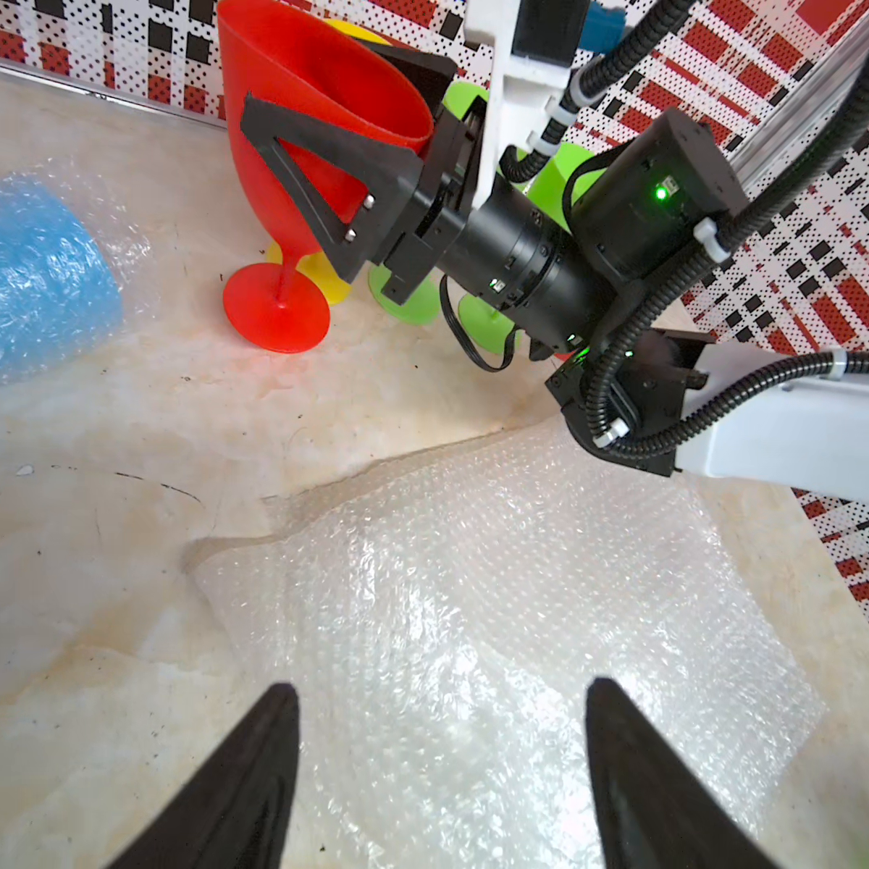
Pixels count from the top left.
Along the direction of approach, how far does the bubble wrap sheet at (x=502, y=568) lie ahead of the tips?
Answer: Something like 216mm.
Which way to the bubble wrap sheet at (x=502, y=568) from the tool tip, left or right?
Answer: Going by the photo, right.
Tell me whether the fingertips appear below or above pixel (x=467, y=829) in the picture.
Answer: In the picture, the fingertips are above pixel (x=467, y=829).
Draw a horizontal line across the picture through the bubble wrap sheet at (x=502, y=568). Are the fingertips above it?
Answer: No.
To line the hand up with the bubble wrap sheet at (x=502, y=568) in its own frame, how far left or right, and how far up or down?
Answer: Go 47mm right and 161mm down.
